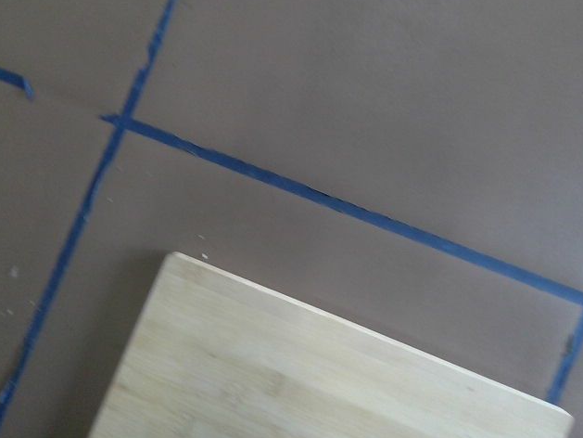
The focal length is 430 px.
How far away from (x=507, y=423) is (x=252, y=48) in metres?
0.340

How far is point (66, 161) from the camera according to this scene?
0.346 metres

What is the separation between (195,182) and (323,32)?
0.155 meters

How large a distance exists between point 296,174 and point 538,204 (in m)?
0.185

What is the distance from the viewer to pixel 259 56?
339 millimetres

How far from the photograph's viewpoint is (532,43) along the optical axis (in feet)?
1.067

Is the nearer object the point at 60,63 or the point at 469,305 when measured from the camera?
the point at 469,305

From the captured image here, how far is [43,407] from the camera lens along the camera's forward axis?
0.342m

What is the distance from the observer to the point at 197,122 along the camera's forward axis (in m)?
0.340

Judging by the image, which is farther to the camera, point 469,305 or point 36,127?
point 36,127

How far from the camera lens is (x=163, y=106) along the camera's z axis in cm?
34.2

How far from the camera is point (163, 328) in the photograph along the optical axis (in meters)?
0.328

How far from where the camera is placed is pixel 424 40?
33.1 centimetres

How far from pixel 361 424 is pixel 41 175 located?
1.036ft

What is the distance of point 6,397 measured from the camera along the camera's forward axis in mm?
344

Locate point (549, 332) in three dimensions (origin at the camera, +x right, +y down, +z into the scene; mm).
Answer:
(193, 85, 319)

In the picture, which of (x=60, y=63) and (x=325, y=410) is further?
(x=60, y=63)

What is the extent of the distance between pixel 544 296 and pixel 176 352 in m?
0.280

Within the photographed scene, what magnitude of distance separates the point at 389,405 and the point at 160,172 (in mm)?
249

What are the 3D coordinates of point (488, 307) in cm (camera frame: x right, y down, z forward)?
(14.9, 6.7, 32.3)

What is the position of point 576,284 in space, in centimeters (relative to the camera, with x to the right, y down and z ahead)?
(21.3, 4.9, 31.9)
